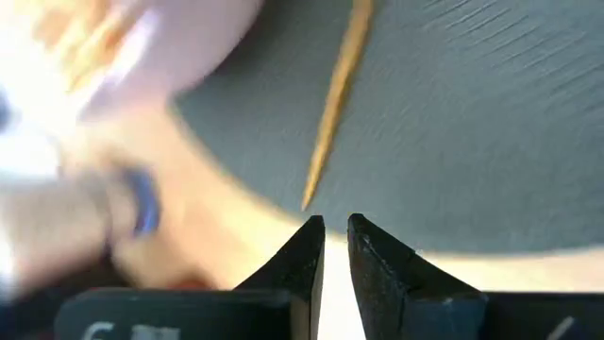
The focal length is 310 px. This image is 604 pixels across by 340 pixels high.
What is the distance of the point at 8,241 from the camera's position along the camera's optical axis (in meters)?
0.18

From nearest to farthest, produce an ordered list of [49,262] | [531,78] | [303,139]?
[531,78] < [303,139] < [49,262]

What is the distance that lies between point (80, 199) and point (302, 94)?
0.617 feet

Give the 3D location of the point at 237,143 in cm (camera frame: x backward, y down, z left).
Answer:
(-19.2, -1.9, 4.2)

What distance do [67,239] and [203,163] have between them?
0.339ft

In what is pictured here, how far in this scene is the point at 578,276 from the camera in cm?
11.5

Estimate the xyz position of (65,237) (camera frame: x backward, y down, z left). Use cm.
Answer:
(-20.5, 4.3, 16.2)

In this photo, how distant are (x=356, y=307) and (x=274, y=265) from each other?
0.12 meters

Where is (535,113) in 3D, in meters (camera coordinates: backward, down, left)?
(-0.110, -0.022, -0.084)

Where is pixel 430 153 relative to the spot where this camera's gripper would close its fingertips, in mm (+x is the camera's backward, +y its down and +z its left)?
(-23, -28, -45)

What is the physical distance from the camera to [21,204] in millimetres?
203

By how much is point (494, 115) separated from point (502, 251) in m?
0.06

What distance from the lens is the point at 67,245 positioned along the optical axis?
0.20 m

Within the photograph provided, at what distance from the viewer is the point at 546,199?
11.3cm

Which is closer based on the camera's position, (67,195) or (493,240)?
(493,240)

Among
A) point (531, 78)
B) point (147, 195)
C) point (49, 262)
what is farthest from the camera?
point (147, 195)

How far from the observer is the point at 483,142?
0.12 meters

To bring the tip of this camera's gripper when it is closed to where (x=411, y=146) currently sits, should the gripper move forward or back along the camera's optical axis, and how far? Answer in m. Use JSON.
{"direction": "forward", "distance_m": 0.027}

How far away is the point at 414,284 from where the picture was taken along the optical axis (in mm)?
60

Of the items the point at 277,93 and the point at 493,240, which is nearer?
the point at 493,240

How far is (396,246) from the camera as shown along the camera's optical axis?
7.9 cm

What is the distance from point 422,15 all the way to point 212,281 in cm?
22.7

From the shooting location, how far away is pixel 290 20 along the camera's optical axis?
0.513 feet

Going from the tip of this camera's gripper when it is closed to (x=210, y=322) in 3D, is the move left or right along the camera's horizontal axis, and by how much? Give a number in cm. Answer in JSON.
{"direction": "left", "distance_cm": 2.1}

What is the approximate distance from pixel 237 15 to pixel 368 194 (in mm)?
103

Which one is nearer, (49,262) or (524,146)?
(524,146)

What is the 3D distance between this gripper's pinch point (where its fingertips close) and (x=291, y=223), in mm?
77
